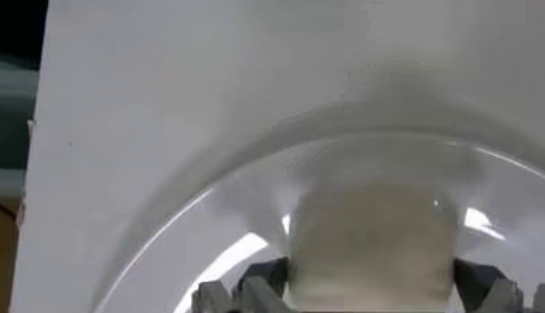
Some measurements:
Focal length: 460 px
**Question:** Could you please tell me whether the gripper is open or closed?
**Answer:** The gripper is partly open, with its fingers apart on either side of a pale object.

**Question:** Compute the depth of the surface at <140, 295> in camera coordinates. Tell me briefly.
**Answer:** Estimated at 0.240 m.

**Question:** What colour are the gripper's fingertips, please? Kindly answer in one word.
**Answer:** Black

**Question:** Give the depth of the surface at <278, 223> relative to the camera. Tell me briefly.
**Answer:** Approximately 0.238 m.

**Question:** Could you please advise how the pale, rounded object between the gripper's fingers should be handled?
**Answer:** Please hold it gently and evenly from both sides, in case it is soft.

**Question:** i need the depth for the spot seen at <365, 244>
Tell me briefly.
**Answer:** About 0.224 m.

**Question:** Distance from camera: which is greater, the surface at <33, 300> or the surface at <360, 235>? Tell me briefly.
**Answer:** It's the surface at <33, 300>.

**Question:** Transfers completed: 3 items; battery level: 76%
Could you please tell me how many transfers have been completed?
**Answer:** 3 items have been transferred so far.

